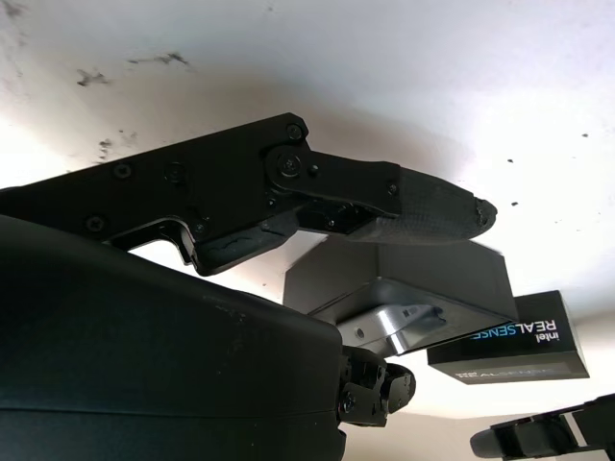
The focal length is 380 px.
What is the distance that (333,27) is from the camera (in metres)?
0.113

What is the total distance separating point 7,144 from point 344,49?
14.3cm

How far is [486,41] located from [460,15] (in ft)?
0.041

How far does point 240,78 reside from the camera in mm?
128

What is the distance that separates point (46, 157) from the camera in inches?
6.32

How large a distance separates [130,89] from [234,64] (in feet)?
0.133

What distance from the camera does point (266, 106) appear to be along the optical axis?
137mm

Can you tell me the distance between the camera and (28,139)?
153 millimetres

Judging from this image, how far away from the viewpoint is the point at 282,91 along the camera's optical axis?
0.433 feet

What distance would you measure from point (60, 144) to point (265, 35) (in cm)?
10.1

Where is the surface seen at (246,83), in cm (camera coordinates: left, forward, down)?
(2.4, 13.0, -5.1)

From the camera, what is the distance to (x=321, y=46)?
11.8cm

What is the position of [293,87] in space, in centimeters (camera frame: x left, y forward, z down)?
(0.8, 13.1, -5.0)

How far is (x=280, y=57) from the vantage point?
0.398 feet
